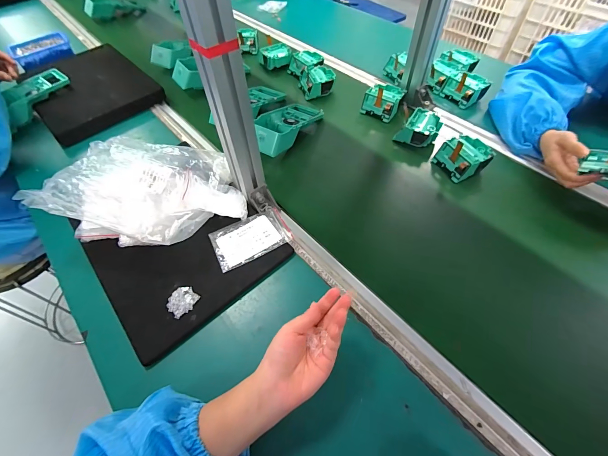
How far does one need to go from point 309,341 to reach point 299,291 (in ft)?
0.343

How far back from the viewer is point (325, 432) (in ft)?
1.090

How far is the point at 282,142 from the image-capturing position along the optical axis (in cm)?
58.0

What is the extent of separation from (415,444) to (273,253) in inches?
11.40

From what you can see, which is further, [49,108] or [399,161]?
[49,108]

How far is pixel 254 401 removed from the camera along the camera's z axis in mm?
296

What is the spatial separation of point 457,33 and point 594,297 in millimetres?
1401

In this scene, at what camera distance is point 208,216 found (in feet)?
1.557

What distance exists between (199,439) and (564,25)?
1.599m

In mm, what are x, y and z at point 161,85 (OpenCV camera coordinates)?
(-349, -350, 730)

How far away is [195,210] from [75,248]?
0.207 m

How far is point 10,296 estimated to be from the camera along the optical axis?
100.8cm

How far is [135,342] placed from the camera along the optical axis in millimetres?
396

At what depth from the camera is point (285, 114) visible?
65.8 cm

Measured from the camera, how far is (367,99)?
0.670 meters

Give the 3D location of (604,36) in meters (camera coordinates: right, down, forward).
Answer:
(0.543, -0.346, 0.539)

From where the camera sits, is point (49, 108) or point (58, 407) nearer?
point (49, 108)

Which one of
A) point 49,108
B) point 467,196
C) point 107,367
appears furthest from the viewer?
point 49,108

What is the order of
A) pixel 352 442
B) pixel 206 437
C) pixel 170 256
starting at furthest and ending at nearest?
pixel 170 256, pixel 352 442, pixel 206 437

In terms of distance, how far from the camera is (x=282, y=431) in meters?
0.336

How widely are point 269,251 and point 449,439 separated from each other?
12.38 inches

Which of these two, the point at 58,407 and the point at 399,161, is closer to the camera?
the point at 399,161

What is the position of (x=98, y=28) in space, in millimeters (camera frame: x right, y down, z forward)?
(-704, -685, 1023)
